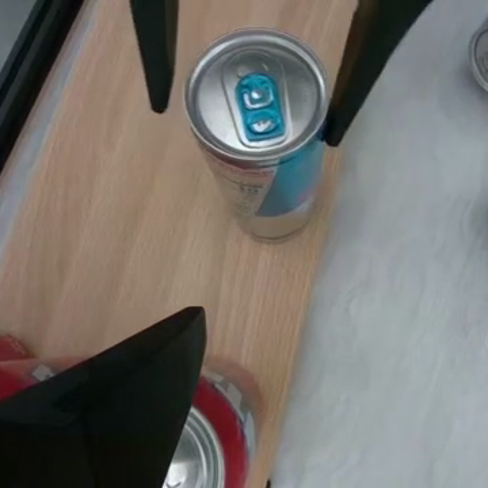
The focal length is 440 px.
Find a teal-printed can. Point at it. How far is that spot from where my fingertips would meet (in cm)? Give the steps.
Where the fingertips would meet: pixel (344, 325), depth ≈ 11.0 cm
Teal-printed can: pixel (255, 87), depth ≈ 15.1 cm
Forward = object depth - fingertip depth = 15.1 - 11.0 = 4.1 cm
Right of the fingertips ≈ -2.7 cm
Down from the fingertips ≈ -7.5 cm
Distance = √(forward² + right² + down²) = √(4.1² + (-2.7)² + (-7.5)²) = 9.0 cm
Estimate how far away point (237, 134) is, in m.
0.149
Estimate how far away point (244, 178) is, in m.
0.162
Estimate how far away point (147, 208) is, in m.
0.274
